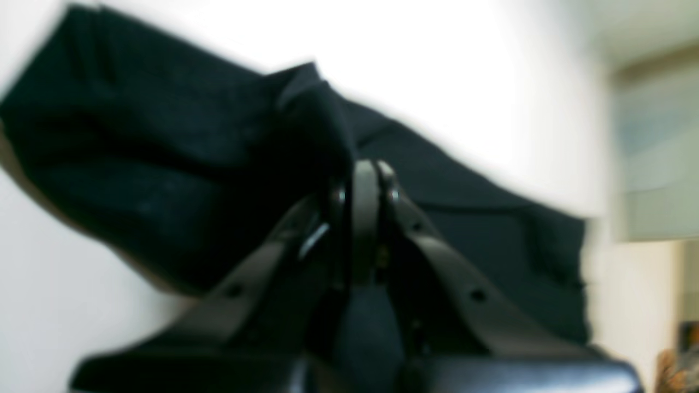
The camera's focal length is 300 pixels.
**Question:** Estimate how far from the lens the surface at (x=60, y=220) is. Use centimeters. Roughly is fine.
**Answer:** 13 cm

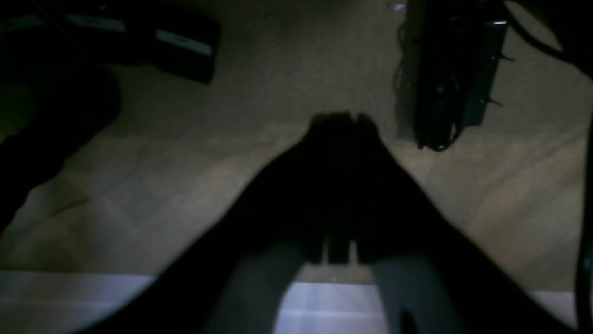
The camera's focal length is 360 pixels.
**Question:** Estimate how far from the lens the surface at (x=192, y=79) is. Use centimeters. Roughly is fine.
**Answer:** 66 cm

